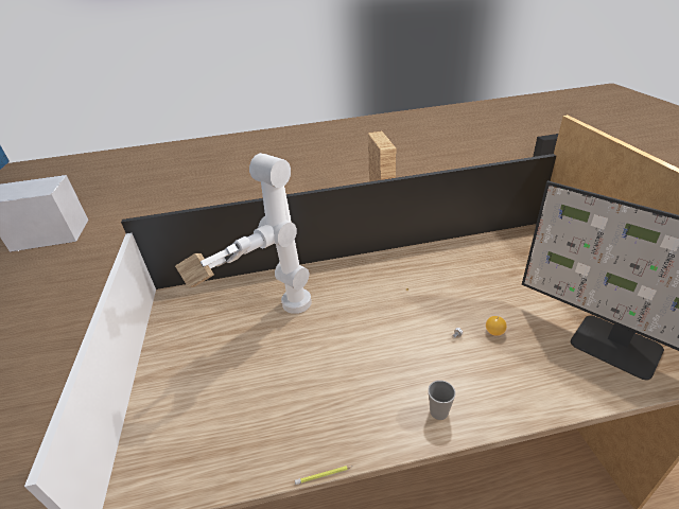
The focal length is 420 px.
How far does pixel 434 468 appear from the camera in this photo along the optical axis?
1.748 meters

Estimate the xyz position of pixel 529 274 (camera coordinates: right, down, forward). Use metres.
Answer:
(0.622, 0.064, 1.373)

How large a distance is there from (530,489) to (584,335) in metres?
0.753

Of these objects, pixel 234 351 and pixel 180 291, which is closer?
pixel 234 351

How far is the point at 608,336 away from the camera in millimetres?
1294

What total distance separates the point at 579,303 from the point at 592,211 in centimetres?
31.6

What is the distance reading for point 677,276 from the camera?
1071 mm

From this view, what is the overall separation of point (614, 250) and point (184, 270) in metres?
1.162

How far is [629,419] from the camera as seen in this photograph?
4.990 feet

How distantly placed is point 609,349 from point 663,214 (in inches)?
17.79

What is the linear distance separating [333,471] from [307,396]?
238 millimetres

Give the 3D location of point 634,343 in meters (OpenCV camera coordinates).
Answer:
(0.899, 0.270, 1.279)

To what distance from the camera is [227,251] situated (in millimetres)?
1139

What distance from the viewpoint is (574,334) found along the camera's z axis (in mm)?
1322

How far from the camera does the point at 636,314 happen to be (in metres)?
1.191

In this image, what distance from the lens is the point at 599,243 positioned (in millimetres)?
1168

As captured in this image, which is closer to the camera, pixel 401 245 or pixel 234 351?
pixel 234 351

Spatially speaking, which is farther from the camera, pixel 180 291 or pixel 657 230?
pixel 180 291

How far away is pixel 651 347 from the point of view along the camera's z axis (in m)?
1.262

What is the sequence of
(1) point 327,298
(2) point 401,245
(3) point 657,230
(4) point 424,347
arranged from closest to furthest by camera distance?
1. (3) point 657,230
2. (4) point 424,347
3. (1) point 327,298
4. (2) point 401,245

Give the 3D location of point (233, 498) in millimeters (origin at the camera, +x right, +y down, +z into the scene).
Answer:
(-251, 582, 1000)

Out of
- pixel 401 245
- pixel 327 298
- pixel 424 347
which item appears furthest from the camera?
pixel 401 245

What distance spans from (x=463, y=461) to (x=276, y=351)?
0.995 metres
